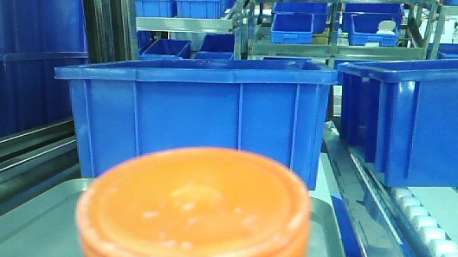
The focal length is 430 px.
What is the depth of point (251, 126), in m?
0.55
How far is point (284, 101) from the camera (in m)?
0.53
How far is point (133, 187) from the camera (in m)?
0.09
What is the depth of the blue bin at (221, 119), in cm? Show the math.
Real size: about 32.6 cm
Endpoints: (73, 111), (323, 125)
Apparent size = sqrt((323 - 73)^2 + (125 - 111)^2) = 250 px
Depth = focal length * real size / apparent size = 430 * 32.6 / 250 = 56.1 cm
